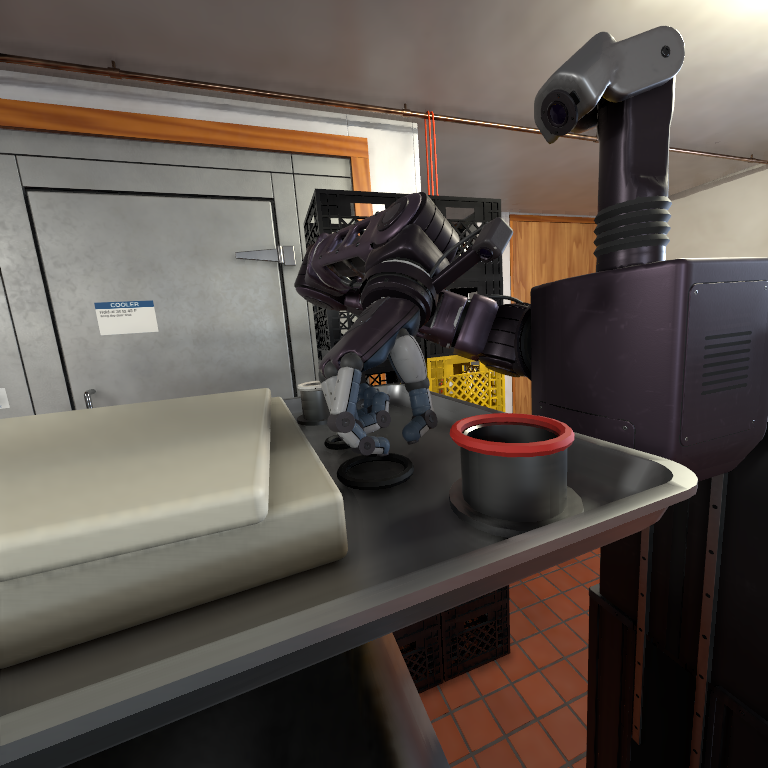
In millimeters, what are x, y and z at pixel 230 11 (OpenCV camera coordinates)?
(-510, -1238, 1128)

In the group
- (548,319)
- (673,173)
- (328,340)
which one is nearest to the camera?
(548,319)

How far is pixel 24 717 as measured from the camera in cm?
6.9

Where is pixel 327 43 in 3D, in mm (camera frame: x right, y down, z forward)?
(-213, -1285, 1281)

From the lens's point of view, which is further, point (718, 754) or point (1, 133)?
point (1, 133)

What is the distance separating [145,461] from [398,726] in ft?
0.51

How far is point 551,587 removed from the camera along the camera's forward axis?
5.895ft

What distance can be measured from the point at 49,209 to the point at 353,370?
1.91 metres

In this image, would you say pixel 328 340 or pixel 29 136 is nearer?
pixel 328 340

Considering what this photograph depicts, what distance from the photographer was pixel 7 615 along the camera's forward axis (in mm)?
100

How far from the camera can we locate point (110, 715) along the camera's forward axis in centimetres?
7.0

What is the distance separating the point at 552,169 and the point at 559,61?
119.1 cm

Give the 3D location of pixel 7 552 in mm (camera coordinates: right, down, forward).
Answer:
(-104, 47, 94)

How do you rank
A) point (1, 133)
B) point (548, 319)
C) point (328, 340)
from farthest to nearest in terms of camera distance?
point (1, 133) → point (328, 340) → point (548, 319)

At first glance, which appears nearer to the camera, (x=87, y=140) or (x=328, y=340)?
(x=328, y=340)

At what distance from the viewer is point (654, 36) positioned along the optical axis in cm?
30.5

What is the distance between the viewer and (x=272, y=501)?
13.3cm

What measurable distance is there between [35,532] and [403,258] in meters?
0.26

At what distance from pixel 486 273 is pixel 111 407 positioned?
1143 millimetres

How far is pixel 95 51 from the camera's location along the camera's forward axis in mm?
1238

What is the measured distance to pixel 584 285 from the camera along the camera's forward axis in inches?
13.31

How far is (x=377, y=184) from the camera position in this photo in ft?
5.88

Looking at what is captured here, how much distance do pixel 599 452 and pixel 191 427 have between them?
0.771 ft
